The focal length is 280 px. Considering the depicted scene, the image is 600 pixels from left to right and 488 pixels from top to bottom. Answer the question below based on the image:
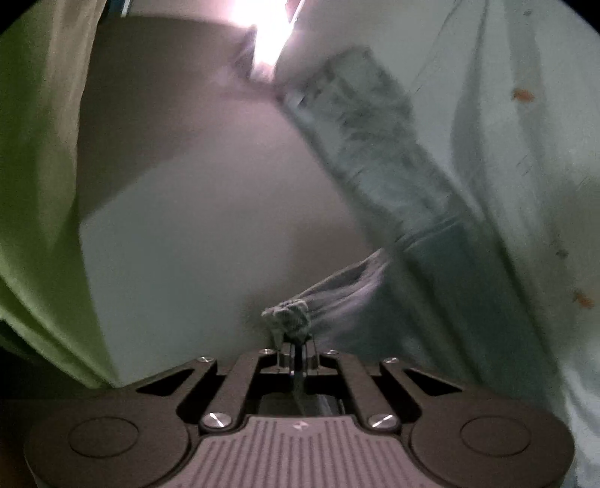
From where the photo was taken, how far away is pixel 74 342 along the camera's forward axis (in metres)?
0.144

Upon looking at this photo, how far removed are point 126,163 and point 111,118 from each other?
9.4 centimetres

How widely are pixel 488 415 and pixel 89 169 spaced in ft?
1.097

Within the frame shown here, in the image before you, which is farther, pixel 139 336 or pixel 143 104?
pixel 143 104

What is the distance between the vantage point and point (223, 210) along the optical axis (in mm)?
264

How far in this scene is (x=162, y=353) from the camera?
0.176m

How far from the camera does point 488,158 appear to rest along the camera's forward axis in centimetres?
49.0

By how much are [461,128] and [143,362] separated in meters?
0.727

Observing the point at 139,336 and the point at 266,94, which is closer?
the point at 139,336

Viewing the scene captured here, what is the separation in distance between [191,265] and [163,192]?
0.279ft

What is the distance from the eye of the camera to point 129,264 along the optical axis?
0.195 m

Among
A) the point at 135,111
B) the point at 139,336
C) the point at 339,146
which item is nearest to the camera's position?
the point at 139,336

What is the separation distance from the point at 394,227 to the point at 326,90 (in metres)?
0.263

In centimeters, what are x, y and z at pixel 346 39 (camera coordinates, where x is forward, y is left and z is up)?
(40.2, -9.5, 44.1)

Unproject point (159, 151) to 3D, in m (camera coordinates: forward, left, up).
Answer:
(0.263, 0.154, 0.128)

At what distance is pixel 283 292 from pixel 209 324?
73mm

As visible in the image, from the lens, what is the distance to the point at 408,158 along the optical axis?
0.451m

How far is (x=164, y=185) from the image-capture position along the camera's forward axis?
0.807 ft

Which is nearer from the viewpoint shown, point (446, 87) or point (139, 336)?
point (139, 336)

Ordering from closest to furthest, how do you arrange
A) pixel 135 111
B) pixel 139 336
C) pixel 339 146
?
pixel 139 336
pixel 135 111
pixel 339 146

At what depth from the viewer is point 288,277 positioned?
0.257 meters

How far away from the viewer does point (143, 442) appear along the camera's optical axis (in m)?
0.046

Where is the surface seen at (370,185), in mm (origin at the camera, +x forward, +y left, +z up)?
(379, -104, 116)
